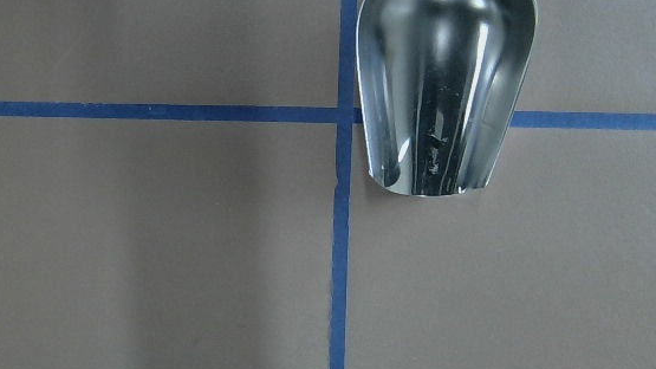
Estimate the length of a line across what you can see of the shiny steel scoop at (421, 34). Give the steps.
Real span ≈ 9.6 cm
Opposite edges: (356, 34), (534, 34)
Apparent span = 534 - 356 = 178 px
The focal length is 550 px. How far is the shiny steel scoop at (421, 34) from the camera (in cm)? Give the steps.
Depth = focal length × real span / apparent span = 550 × 9.6 / 178 = 29.7 cm
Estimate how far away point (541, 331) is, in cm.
34.4
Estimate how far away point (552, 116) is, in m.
0.34
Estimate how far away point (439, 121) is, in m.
0.32
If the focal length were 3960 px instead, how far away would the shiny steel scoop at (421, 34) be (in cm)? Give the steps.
Depth = focal length × real span / apparent span = 3960 × 9.6 / 178 = 213.6 cm
